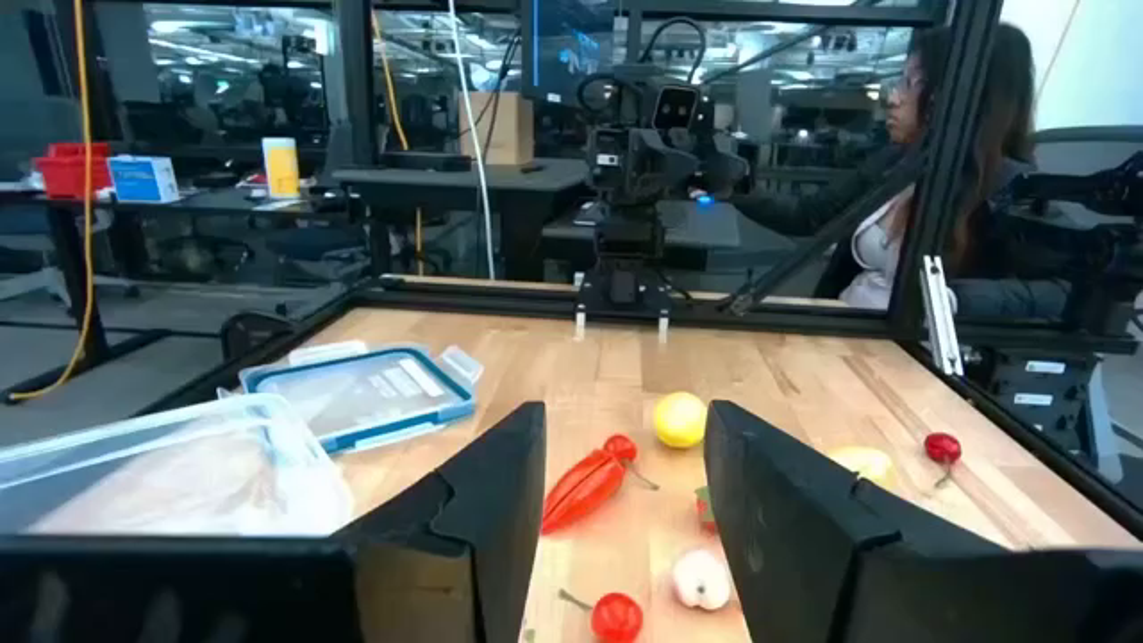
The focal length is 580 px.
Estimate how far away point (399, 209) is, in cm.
119.6
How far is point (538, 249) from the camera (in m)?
1.11
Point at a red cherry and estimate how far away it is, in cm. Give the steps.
Pixel: (617, 615)
Opposite edges: (592, 617), (642, 617)
Span in pixels = 642 − 592 = 50 px
True span ≈ 2.5 cm
Distance from the camera = focal length × true span / span in pixels = 580 × 2.5 / 50 = 29.0 cm
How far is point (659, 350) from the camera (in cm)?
68.5
